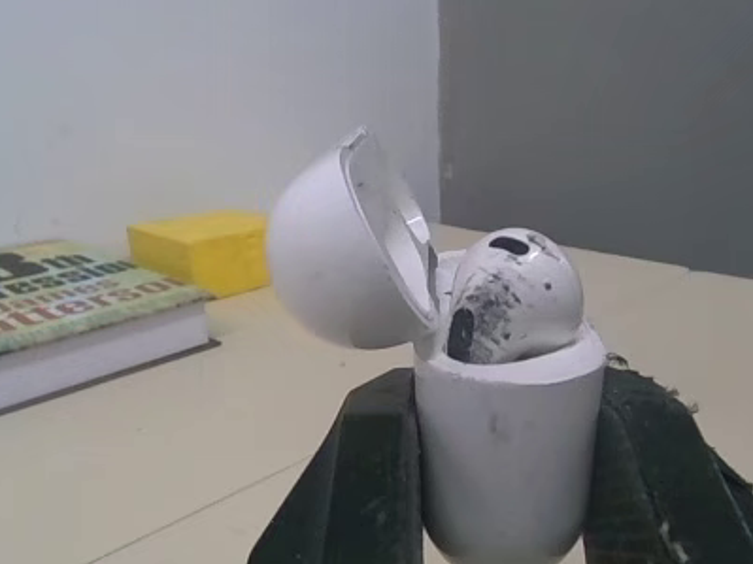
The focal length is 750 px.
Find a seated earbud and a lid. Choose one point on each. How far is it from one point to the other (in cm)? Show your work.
Seated earbud: pixel (518, 287), depth ~ 7.3 cm
Lid: pixel (350, 240), depth ~ 6.9 cm
Difference across the image ~ 1.7 cm
Depth difference = 7.3 - 6.9 = 0.4 cm
Distance = sqrt(difference across the image**2 + depth difference**2) = sqrt(1.7**2 + 0.4**2) = 1.7 cm
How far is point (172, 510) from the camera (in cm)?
29.8
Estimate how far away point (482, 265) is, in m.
0.075
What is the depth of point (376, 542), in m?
0.063
